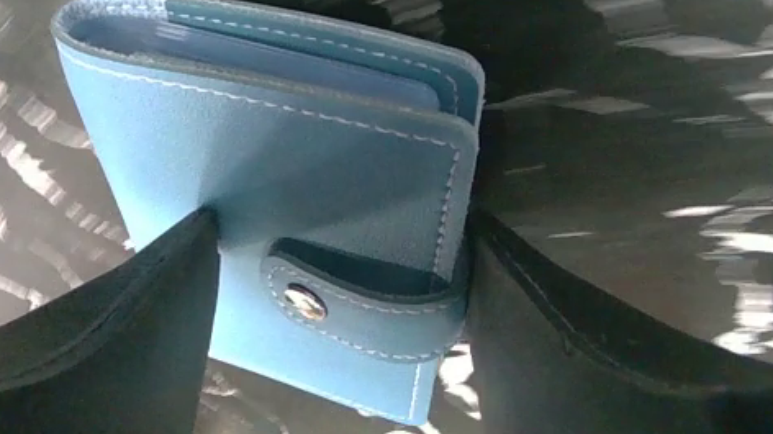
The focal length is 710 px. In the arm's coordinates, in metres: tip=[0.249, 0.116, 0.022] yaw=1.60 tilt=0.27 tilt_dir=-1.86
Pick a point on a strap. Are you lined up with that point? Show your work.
Strap: pixel (354, 297)
Where the gripper would land: (337, 221)
Offset right in the image ≈ 0.008 m
Offset up in the image ≈ 0.001 m
Image right, in the arm's axes = (cos(yaw), sin(yaw)) = (cos(1.60), sin(1.60)) = (-0.029, 1.000)
Image up, in the arm's axes = (-sin(yaw), cos(yaw)) = (-1.000, -0.029)
Move = offset right × image right + offset up × image up = 0.008 × (-0.029, 1.000) + 0.001 × (-1.000, -0.029) = (-0.001, 0.008) m
Goal = tip + move = (0.249, 0.116) + (-0.001, 0.008) = (0.248, 0.124) m
Distance to move = √((-0.001)² + 0.008²) = 0.008 m
Lined up (within 0.02 m)? 0.008 < 0.02, so yes
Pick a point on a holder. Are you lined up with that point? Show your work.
Holder: pixel (256, 123)
Where the gripper would land: (337, 221)
Offset right in the image ≈ -0.011 m
Offset up in the image ≈ 0.036 m
Image right, in the arm's axes = (cos(yaw), sin(yaw)) = (cos(1.60), sin(1.60)) = (-0.029, 1.000)
Image up, in the arm's axes = (-sin(yaw), cos(yaw)) = (-1.000, -0.029)
Move = offset right × image right + offset up × image up = -0.011 × (-0.029, 1.000) + 0.036 × (-1.000, -0.029) = (-0.036, -0.012) m
Goal = tip + move = (0.249, 0.116) + (-0.036, -0.012) = (0.213, 0.104) m
Distance to move = √((-0.036)² + (-0.012)²) = 0.038 m
Lined up (within 0.02 m)? 0.038 ≥ 0.02, so no
